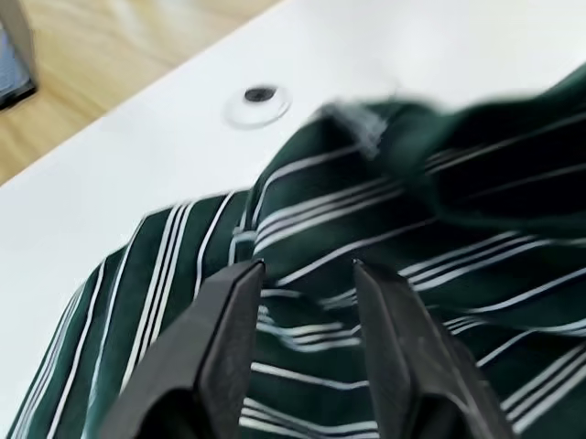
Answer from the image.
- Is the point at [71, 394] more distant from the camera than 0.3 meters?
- No
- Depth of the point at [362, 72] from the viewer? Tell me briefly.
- Estimated at 0.244 meters.
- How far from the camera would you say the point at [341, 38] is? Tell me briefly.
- Looks like 0.279 meters.
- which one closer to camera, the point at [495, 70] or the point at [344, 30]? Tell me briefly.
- Going with the point at [495, 70].
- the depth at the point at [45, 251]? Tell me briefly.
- It's roughly 0.194 meters from the lens.
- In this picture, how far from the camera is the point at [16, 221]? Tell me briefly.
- Around 0.215 meters.
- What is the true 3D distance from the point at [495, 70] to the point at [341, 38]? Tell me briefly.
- ~0.145 meters
